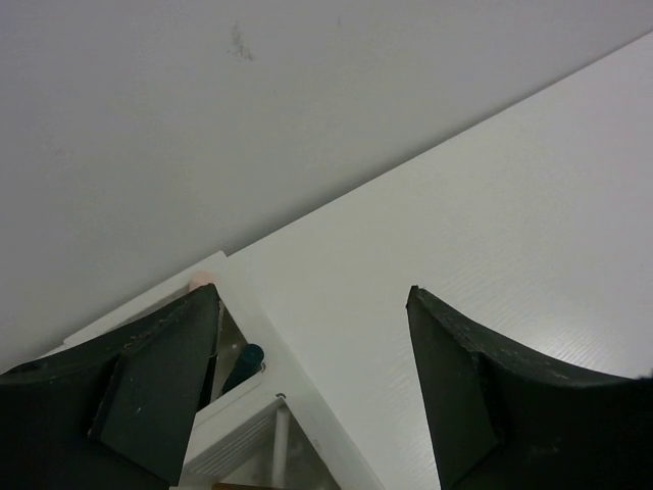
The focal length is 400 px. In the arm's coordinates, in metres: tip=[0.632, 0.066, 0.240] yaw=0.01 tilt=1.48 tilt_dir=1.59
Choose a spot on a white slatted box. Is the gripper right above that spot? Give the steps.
White slatted box: pixel (267, 348)
Going straight down, the gripper lands at: (347, 417)
Error right in the image ≈ -0.037 m
Error up in the image ≈ 0.012 m
Image right, in the arm's axes = (cos(yaw), sin(yaw)) = (cos(0.01), sin(0.01)) = (1.000, 0.010)
Image up, in the arm's axes = (-sin(yaw), cos(yaw)) = (-0.010, 1.000)
Move = error right · image right + error up · image up = -0.037 · (1.000, 0.010) + 0.012 · (-0.010, 1.000) = (-0.037, 0.012) m
Target = tip + move = (0.632, 0.066) + (-0.037, 0.012) = (0.595, 0.078) m
Distance to move = √((-0.037)² + 0.012²) = 0.039 m
Lined up (within 0.02 m)? 0.039 ≥ 0.02, so no
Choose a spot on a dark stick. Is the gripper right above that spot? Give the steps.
Dark stick: pixel (246, 363)
Going straight down, the gripper lands at: (347, 417)
Error right in the image ≈ -0.047 m
Error up in the image ≈ 0.001 m
Image right, in the arm's axes = (cos(yaw), sin(yaw)) = (cos(0.01), sin(0.01)) = (1.000, 0.010)
Image up, in the arm's axes = (-sin(yaw), cos(yaw)) = (-0.010, 1.000)
Move = error right · image right + error up · image up = -0.047 · (1.000, 0.010) + 0.001 · (-0.010, 1.000) = (-0.047, 0.001) m
Target = tip + move = (0.632, 0.066) + (-0.047, 0.001) = (0.585, 0.067) m
Distance to move = √((-0.047)² + 0.001²) = 0.047 m
Lined up (within 0.02 m)? 0.047 ≥ 0.02, so no
